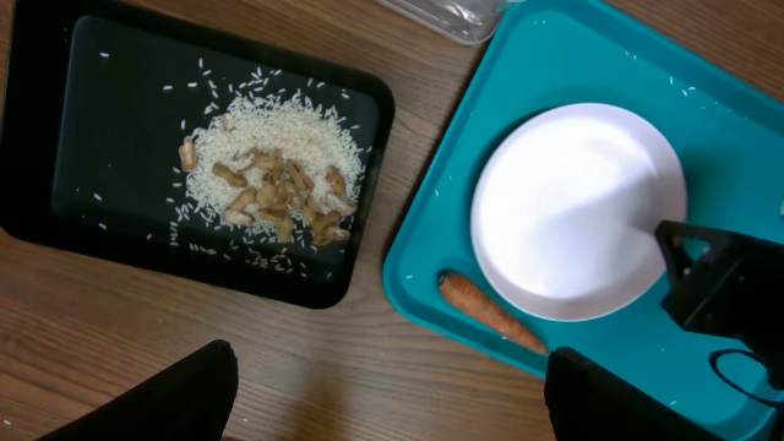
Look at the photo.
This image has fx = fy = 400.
1. how far from the black tray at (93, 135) are the gripper tips right now
Give it in metres. Format: JSON
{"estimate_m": 0.349}
